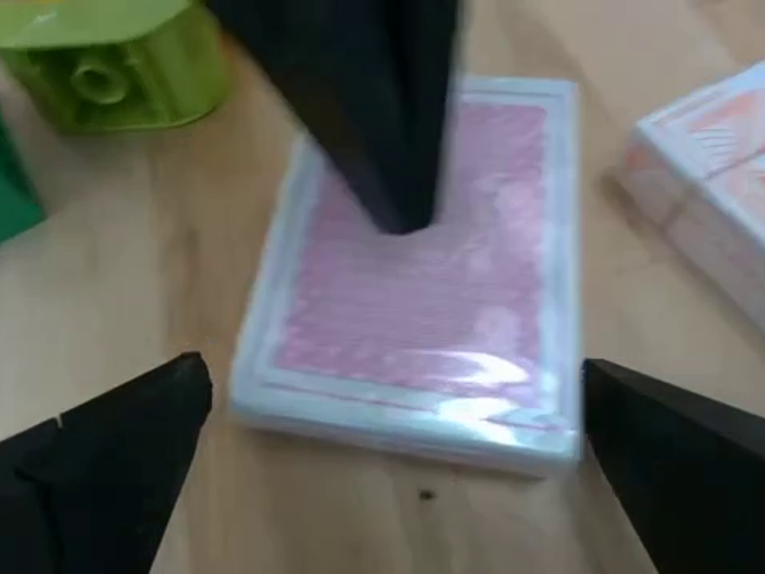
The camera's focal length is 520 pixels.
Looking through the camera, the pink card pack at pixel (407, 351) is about 0.10 m away.
